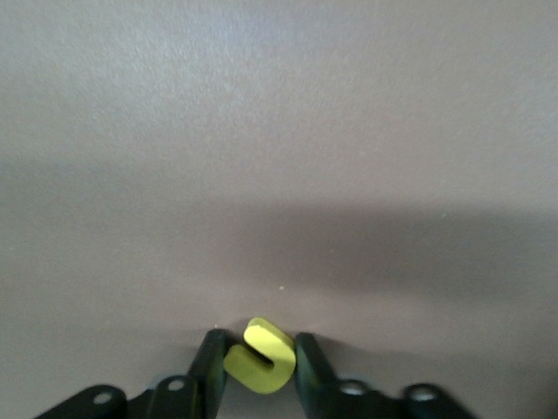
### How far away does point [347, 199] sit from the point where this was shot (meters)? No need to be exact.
I'd say 0.15 m.

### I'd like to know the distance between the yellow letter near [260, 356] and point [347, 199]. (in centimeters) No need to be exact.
I get 7 cm.

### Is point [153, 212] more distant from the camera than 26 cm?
No.

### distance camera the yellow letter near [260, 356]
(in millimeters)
That's 157 mm.

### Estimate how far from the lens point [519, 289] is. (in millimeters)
It's about 143 mm away.

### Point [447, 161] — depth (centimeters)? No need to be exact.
The depth is 14 cm.

